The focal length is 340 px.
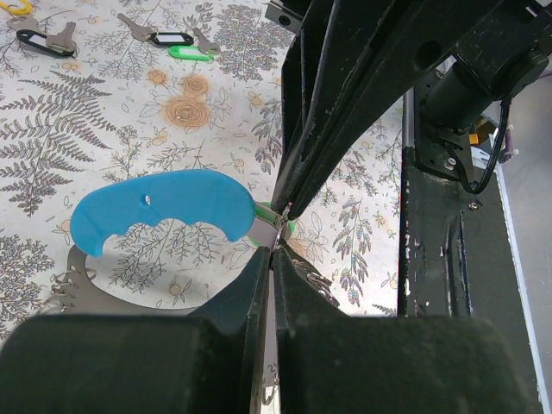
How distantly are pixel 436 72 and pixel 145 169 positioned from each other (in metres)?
0.40

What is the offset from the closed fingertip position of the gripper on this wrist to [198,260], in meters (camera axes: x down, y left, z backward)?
(0.019, 0.057, -0.109)

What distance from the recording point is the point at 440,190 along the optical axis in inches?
14.23

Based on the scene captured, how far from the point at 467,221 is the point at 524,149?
0.609ft

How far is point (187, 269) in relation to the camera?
0.828 feet

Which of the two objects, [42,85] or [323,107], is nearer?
[323,107]

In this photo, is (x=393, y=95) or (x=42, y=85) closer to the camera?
(x=393, y=95)

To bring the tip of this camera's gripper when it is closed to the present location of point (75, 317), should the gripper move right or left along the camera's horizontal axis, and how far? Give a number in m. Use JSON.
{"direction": "left", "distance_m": 0.017}

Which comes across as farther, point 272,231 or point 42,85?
point 42,85

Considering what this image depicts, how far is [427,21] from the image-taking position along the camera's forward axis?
0.10m

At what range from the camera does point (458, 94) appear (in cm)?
37.0

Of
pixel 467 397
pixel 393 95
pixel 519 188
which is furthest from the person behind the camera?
pixel 519 188

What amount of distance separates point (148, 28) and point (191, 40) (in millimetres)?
48

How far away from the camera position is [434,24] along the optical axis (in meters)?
0.10

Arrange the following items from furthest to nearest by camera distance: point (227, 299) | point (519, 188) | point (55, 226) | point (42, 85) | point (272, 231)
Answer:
point (519, 188), point (42, 85), point (55, 226), point (272, 231), point (227, 299)

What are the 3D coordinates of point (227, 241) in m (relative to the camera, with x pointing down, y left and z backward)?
(0.025, 0.041, -0.272)

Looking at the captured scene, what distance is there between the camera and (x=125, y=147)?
292 mm

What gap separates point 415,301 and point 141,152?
271 millimetres

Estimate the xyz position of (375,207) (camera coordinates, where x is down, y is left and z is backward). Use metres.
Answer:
(-0.004, -0.096, -0.329)

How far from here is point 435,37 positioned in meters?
0.10

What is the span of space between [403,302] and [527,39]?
25.4cm

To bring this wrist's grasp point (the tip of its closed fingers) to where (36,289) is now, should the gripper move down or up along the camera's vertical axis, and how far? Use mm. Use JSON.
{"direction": "down", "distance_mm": 33}

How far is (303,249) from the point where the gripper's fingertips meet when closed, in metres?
0.14

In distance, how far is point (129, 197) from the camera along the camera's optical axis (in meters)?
0.17

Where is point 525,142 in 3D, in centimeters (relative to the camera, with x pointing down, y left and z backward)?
(-9.3, -33.5, -44.8)

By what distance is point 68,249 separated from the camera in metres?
0.24

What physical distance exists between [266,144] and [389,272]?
0.551ft
